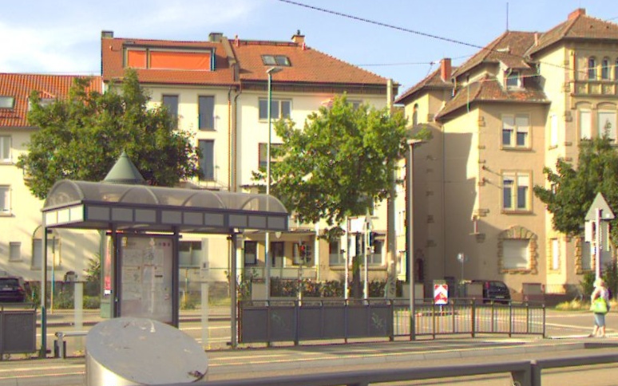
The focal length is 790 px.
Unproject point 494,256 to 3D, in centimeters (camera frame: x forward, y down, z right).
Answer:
(5267, 396, 1150)

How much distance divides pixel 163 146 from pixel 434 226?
26075 millimetres

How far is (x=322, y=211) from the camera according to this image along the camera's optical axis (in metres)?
47.7

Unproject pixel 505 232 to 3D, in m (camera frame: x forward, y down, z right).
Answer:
(53.26, 2.52, 12.30)

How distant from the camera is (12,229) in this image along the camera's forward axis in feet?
146

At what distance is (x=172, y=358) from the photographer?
39.7 feet

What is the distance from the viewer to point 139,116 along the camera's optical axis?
3453 centimetres

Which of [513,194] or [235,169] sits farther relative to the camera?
[513,194]

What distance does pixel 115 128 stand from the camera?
3465 cm

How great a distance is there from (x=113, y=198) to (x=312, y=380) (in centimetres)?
433

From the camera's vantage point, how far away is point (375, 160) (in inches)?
1539

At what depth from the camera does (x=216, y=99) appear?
48539mm

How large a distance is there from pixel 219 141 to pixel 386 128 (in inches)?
450

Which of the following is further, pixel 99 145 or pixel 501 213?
pixel 501 213

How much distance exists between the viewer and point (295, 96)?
49969 millimetres

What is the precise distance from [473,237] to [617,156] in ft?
36.7

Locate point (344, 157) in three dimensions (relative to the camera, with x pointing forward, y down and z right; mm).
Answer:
(39291, -1605, 1574)

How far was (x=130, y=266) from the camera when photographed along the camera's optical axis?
574 inches

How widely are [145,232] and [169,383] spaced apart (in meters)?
4.88

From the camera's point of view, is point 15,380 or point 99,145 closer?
point 15,380

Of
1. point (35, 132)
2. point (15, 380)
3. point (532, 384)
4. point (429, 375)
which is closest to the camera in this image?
point (15, 380)

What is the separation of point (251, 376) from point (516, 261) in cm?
4370

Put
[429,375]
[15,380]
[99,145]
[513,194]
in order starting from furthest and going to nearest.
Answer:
[513,194] → [99,145] → [429,375] → [15,380]
